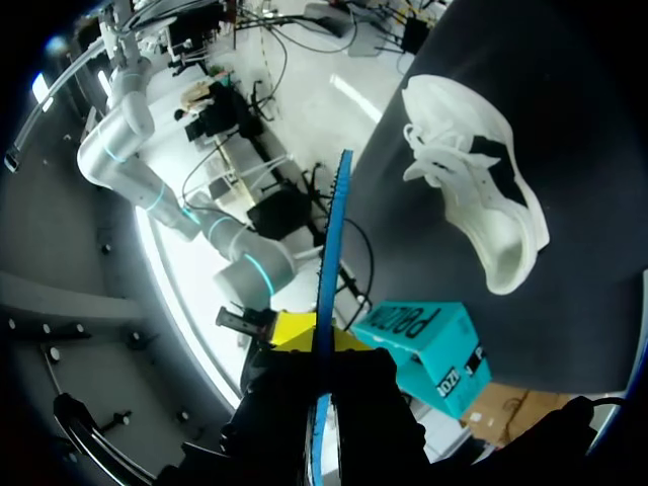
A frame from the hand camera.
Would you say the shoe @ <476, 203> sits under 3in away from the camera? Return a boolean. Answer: False
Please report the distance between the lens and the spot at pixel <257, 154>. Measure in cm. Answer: The camera is 352.0cm from the spot at pixel <257, 154>.
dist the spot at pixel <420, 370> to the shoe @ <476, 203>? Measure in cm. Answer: Looks like 70.4cm.
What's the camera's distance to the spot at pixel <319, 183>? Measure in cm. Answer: Somewhere near 246.0cm.
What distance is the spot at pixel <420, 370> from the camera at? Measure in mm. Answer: Close to 636mm.
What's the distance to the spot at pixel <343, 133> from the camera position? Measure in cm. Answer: Roughly 157.5cm from the viewpoint.
